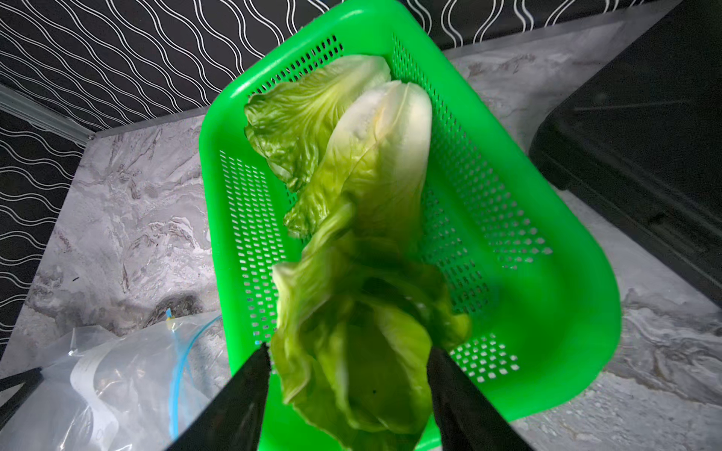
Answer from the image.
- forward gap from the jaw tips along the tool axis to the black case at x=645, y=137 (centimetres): 13.0
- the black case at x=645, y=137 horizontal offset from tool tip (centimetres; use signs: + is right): 21.4
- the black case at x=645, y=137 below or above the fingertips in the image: above
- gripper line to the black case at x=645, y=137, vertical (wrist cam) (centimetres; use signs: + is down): -5.6
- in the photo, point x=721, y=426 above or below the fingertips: below
